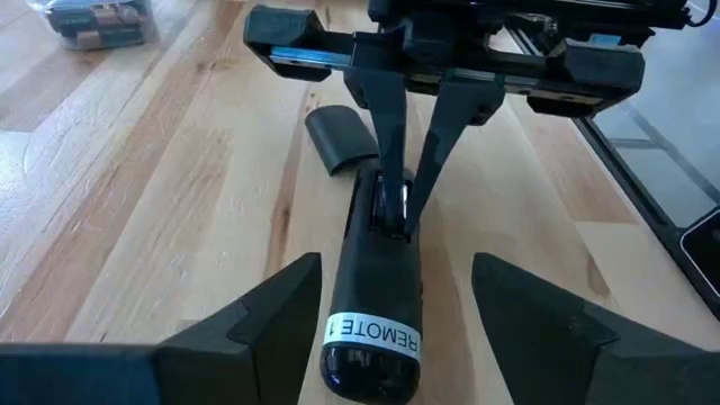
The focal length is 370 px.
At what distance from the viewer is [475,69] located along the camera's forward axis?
16.8 centimetres

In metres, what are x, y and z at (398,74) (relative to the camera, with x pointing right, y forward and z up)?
(0.017, 0.168, 0.060)

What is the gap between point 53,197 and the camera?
20.1cm

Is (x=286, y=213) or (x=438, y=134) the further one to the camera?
(x=286, y=213)

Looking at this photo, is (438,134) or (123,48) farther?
(123,48)

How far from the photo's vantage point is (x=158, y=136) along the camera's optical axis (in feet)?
0.801

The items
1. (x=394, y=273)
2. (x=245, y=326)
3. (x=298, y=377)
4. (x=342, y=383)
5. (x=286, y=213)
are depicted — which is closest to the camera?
(x=245, y=326)

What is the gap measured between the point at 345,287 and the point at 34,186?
0.630 ft

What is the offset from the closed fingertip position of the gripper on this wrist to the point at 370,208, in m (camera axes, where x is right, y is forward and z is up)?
(-0.006, 0.079, 0.017)

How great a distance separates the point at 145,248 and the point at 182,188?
4.4cm

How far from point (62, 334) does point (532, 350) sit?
7.12 inches

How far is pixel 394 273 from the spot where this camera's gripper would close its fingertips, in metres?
0.051

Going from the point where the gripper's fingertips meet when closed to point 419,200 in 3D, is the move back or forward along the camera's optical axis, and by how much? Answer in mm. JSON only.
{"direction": "forward", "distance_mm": 71}

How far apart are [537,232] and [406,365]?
13.2 cm

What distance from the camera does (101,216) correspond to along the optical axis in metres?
0.195

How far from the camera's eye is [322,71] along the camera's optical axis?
0.212 metres

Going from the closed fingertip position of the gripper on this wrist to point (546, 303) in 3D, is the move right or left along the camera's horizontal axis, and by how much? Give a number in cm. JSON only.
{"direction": "right", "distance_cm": 2.7}

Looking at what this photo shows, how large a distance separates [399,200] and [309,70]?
94 mm

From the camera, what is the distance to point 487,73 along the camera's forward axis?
6.59 inches

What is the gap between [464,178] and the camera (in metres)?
0.246

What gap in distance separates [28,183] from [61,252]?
0.200 feet

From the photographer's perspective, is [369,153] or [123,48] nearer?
[369,153]

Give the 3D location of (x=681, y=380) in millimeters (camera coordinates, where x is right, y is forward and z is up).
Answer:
(39, 44, -21)

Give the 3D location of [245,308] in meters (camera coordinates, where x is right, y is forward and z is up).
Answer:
(-0.022, 0.070, -0.020)

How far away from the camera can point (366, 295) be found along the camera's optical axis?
0.148 m

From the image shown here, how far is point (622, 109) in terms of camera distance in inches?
71.44

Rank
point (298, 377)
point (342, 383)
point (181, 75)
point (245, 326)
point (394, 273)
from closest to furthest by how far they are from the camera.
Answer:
1. point (245, 326)
2. point (298, 377)
3. point (342, 383)
4. point (394, 273)
5. point (181, 75)
